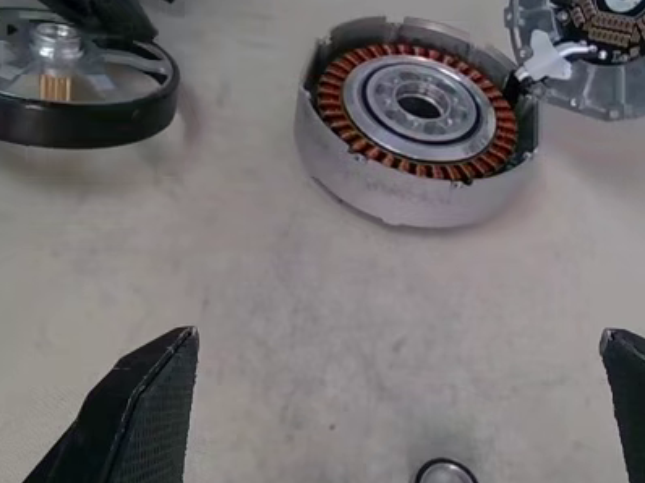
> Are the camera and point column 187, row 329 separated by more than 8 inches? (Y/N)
N
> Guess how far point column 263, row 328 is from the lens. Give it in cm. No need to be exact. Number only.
19
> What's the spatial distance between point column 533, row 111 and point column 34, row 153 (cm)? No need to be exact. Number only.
18
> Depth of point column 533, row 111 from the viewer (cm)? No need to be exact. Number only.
24
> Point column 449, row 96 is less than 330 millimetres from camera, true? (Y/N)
Y
